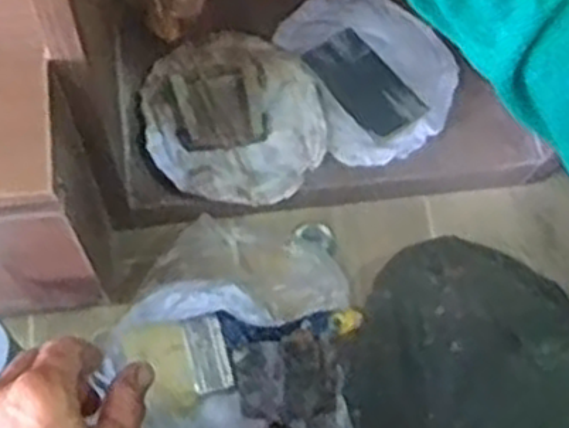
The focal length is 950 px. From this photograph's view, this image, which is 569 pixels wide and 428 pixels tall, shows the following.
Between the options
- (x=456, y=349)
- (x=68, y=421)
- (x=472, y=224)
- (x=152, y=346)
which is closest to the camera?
(x=68, y=421)

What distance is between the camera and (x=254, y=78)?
94.0cm

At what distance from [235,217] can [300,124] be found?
0.124m

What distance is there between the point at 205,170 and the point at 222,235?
95 mm

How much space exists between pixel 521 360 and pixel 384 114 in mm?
312

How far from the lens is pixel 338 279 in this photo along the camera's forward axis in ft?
3.164

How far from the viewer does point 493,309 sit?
0.783 meters

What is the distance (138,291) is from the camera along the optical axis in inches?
37.52

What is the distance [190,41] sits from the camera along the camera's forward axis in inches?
38.23

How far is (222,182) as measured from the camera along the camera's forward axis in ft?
3.005

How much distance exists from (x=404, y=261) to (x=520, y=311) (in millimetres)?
158

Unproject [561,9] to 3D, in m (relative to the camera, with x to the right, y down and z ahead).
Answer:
(0.097, -0.072, 0.331)

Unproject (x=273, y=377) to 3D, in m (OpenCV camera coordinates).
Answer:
(-0.010, 0.148, 0.894)

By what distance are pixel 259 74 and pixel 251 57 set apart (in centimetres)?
2.3

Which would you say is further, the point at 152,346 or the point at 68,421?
the point at 152,346

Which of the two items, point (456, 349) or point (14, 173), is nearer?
point (14, 173)

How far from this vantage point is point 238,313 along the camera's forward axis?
0.953m

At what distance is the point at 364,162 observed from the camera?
0.949 meters

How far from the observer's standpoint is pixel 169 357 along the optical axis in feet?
3.031

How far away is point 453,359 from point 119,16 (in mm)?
467

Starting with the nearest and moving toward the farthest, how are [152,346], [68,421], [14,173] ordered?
[68,421] < [14,173] < [152,346]

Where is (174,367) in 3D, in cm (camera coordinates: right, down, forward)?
(-10.5, 14.4, 92.2)

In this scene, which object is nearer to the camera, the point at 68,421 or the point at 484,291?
the point at 68,421
